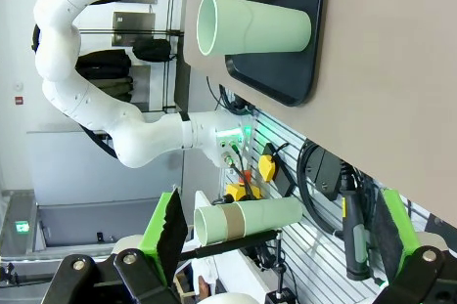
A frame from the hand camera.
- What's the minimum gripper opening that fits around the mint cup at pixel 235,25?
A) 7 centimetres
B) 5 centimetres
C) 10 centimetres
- A)
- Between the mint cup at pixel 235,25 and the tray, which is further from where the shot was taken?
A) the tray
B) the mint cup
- A)
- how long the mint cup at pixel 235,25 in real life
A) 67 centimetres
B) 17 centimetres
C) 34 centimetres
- B)
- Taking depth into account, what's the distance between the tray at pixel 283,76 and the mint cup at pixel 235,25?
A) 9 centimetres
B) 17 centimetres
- B)
